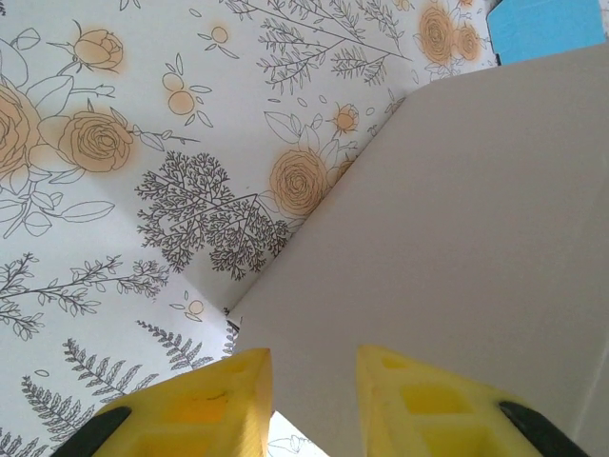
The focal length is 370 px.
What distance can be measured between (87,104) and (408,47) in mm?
216

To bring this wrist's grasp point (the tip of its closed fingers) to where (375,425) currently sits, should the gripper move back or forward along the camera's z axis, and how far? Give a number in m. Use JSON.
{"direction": "back", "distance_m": 0.024}

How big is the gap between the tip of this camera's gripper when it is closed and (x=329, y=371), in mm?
44

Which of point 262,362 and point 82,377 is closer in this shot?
point 262,362

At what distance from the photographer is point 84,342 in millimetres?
162

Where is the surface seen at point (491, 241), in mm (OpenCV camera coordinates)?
(64, 4, 128)

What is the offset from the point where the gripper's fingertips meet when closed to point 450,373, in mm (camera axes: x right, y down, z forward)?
(27, -5, -20)

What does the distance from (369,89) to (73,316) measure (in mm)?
214

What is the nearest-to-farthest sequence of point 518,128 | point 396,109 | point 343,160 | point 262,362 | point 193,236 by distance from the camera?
point 262,362, point 518,128, point 193,236, point 343,160, point 396,109

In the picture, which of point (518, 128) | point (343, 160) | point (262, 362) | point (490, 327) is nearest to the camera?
point (262, 362)

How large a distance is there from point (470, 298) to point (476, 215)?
37 mm

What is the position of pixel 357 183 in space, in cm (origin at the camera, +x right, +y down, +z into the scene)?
(2.9, -2.7, 22.1)

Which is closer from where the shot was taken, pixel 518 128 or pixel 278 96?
pixel 518 128

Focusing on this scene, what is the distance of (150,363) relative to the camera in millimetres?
179

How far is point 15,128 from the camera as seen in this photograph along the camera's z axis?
14.5cm

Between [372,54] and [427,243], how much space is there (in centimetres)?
16.0

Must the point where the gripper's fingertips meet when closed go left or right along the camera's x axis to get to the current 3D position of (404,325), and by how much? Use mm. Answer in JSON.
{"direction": "right", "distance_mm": 31}

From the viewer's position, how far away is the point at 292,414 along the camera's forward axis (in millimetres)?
135

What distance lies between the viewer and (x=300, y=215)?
223 mm

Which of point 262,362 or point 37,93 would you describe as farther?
point 37,93

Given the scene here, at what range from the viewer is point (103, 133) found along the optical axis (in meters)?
0.163

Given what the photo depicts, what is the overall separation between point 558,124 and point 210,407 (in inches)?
6.25

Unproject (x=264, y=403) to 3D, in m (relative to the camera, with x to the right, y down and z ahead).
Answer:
(-0.010, 0.039, 0.083)

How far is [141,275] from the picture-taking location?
0.174 metres

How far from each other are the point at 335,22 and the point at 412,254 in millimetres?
164

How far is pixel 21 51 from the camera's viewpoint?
0.145 metres

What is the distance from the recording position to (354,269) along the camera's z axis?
0.165 m
